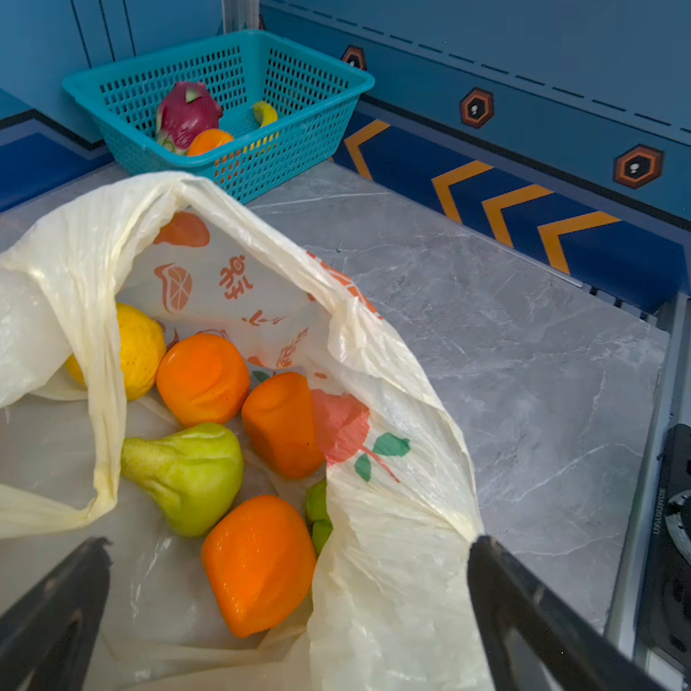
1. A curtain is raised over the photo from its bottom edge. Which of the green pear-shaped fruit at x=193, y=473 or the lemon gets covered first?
the green pear-shaped fruit
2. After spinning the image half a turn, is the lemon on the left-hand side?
no
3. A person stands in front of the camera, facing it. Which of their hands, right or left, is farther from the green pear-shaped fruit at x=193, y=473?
left
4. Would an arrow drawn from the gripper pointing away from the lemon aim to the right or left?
right
